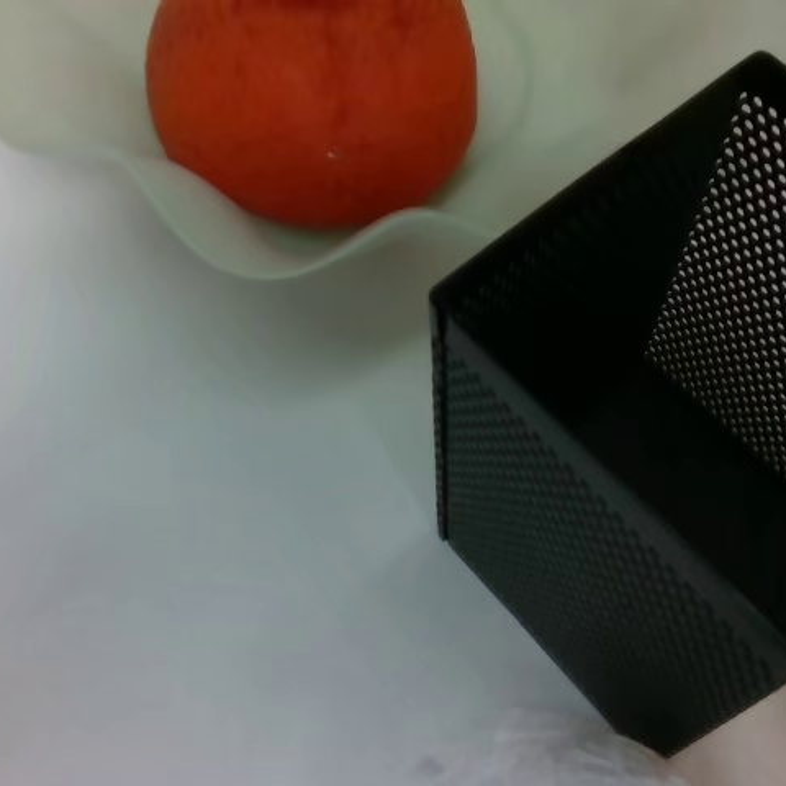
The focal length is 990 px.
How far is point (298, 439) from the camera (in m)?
0.256
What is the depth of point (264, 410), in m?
0.261
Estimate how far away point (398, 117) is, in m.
0.251
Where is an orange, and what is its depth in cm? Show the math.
Position in the image: (323, 113)
Endpoints: (153, 113), (475, 113)
Apparent size = 475 - 153 = 322 px
Actual size: about 8.5 cm
Depth = focal length * actual size / apparent size = 990 * 8.5 / 322 = 26.1 cm
